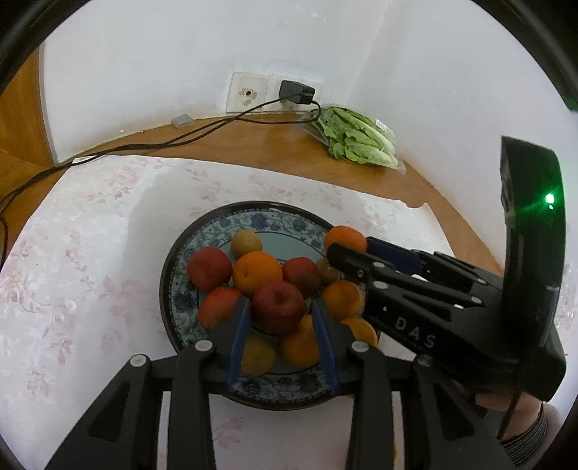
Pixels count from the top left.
How wide does the red apple measure? Reply in plain English.

Probably around 1.1 in.

checking depth order, the blue floral plate or the red apple nearer the camera? Reply in plain English.

the red apple

Could you work out the distance between the blue floral plate at (217,231) and the white floral cloth at (90,253)? Reply in plain English.

My estimate is 4.8 in.

Which is nearer to us in this shot, the wooden table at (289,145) or the white floral cloth? Reply in plain English.

The white floral cloth, by the look of it.

